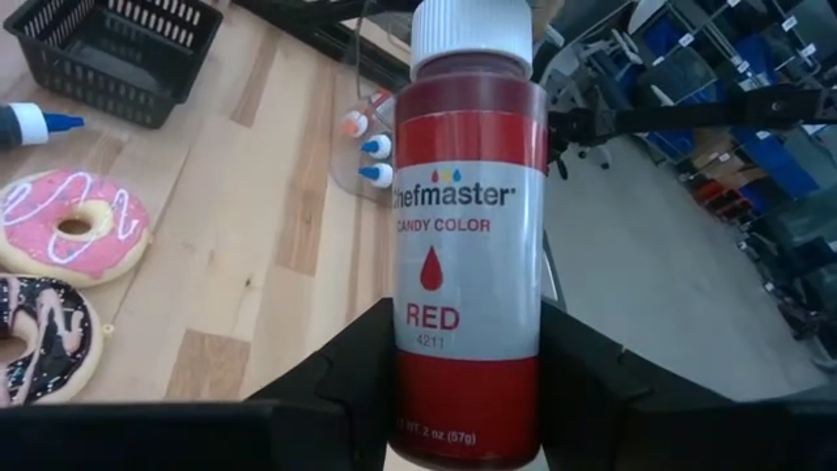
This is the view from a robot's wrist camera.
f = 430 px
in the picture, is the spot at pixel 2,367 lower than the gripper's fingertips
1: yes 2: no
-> 1
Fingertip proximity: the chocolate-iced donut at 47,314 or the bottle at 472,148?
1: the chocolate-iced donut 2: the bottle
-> 2
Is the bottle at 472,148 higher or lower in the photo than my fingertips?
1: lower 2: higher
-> 2
